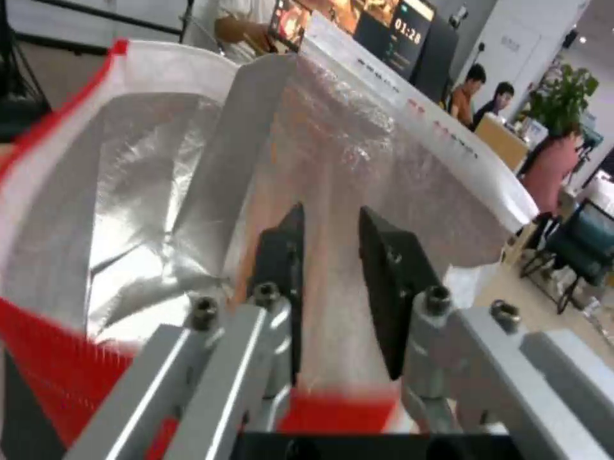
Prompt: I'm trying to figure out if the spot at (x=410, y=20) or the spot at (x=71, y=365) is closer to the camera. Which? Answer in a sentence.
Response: Pretty sure it's the spot at (x=71, y=365).

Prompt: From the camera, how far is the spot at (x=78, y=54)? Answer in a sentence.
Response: It's about 2.38 metres away.

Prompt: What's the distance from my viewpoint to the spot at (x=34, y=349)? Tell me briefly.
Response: 0.13 metres.

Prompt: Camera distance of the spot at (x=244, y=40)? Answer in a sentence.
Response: The spot at (x=244, y=40) sits about 1.53 metres away.

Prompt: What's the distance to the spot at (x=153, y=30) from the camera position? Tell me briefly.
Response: Around 2.69 metres.

